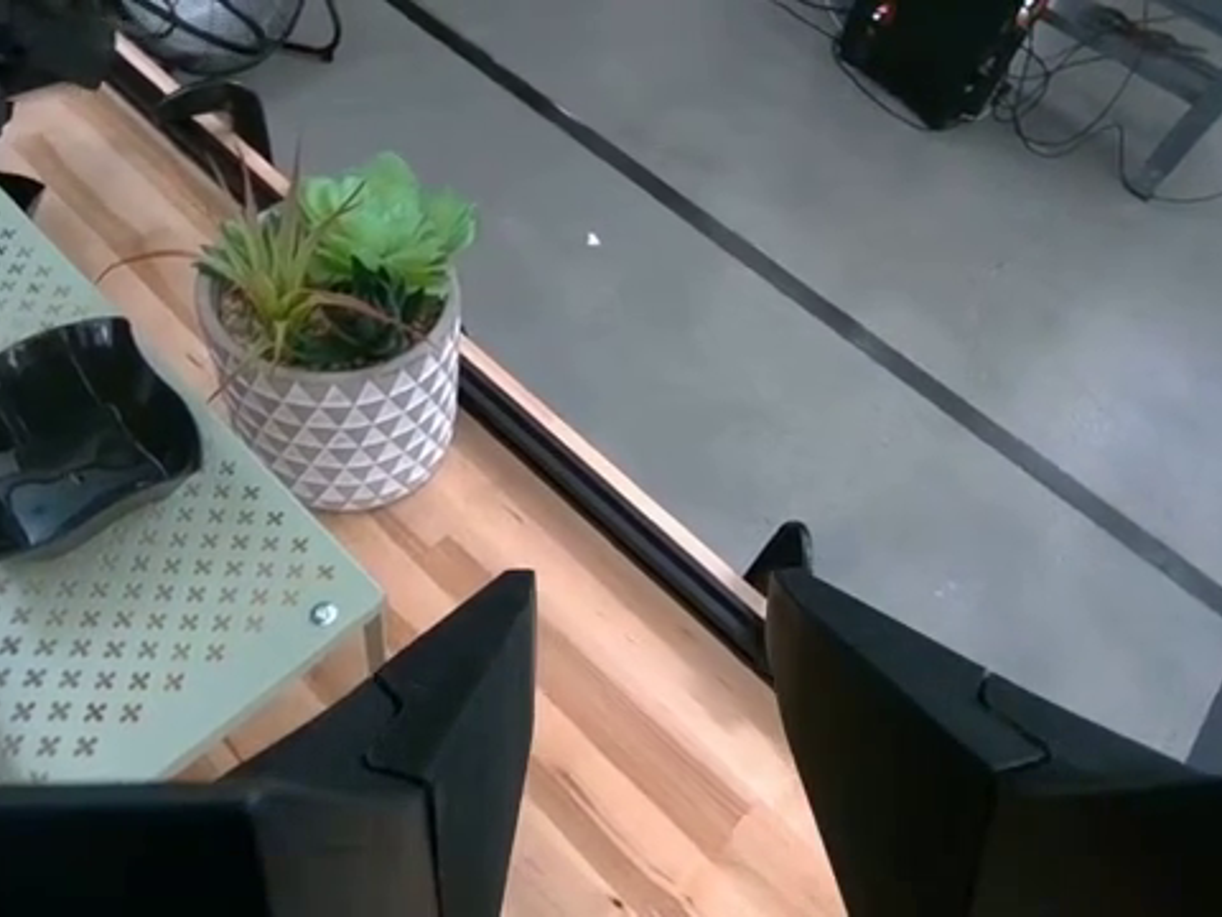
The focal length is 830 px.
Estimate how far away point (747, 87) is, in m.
2.478
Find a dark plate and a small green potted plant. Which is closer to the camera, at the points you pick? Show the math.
Dark plate: pixel (42, 441), depth ≈ 31.7 cm
Small green potted plant: pixel (329, 309), depth ≈ 37.9 cm
Compare the depths: 31.7 < 37.9
Answer: dark plate
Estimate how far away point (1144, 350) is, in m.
2.084
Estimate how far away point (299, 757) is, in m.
0.060
